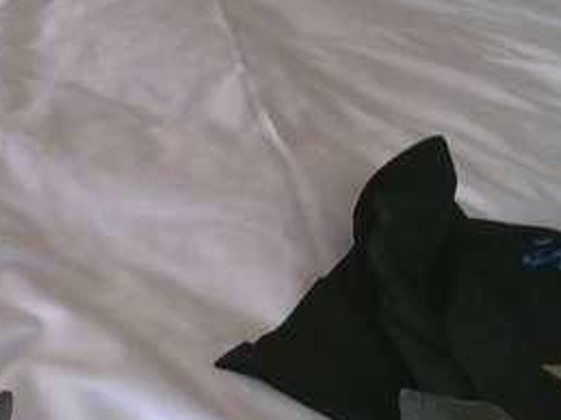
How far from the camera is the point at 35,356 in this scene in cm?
40.9

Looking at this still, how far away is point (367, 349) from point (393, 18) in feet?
2.62

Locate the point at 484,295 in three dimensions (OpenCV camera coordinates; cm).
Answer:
(11.3, 4.8, 50.2)

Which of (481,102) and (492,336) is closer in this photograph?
(492,336)

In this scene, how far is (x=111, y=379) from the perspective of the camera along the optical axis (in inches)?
15.75

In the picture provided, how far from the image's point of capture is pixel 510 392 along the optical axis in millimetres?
439

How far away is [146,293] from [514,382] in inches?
7.94

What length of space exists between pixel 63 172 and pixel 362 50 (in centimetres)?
52.6

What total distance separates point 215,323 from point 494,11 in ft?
3.39

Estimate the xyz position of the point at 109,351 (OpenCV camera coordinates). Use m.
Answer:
(-0.086, 0.071, 0.421)

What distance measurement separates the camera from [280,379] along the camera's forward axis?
16.67 inches

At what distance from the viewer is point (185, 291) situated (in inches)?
19.58

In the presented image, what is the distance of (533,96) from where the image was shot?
972mm

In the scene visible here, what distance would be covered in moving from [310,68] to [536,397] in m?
0.55

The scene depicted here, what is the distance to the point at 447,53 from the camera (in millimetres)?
1076

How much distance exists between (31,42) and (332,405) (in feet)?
2.08

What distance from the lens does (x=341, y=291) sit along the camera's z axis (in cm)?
51.1

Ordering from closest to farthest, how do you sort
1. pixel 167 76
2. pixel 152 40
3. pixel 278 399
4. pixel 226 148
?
pixel 278 399, pixel 226 148, pixel 167 76, pixel 152 40

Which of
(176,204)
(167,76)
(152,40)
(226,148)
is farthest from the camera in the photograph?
(152,40)

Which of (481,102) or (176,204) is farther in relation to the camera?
(481,102)

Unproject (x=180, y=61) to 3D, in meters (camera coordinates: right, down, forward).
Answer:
(-0.103, -0.151, 0.868)

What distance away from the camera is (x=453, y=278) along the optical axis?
522 mm

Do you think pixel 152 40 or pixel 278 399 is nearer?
pixel 278 399
